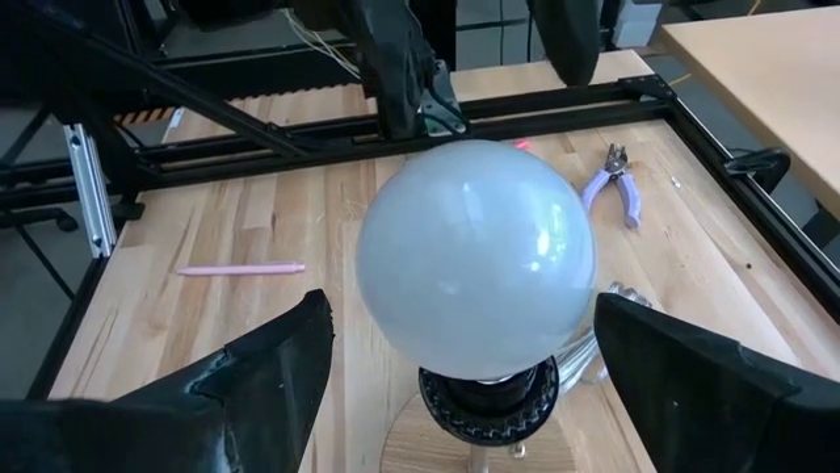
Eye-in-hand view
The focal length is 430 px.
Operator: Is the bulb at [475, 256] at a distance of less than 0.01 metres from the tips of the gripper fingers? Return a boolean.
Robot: false
